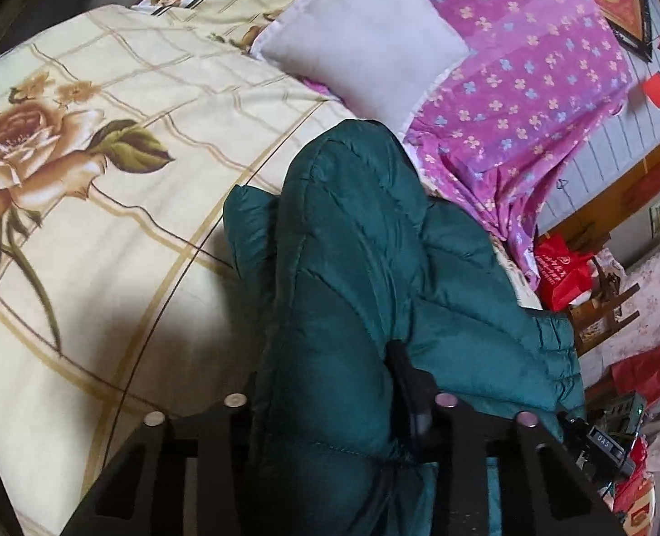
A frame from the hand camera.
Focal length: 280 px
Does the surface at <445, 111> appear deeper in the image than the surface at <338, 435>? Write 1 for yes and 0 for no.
1

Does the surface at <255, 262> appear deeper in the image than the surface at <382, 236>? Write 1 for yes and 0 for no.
0

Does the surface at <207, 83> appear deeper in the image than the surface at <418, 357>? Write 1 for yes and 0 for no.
1

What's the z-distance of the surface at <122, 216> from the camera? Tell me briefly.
From the lens, the surface at <122, 216> is about 0.135 m away.

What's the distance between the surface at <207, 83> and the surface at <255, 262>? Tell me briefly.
The real-world distance between the surface at <207, 83> and the surface at <255, 262> is approximately 0.277 m.

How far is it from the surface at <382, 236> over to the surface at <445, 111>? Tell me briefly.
The distance of the surface at <382, 236> from the surface at <445, 111> is about 0.770 m.

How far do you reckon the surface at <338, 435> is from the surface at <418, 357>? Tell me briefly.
Going straight from the surface at <338, 435> to the surface at <418, 357> covers 0.086 m.

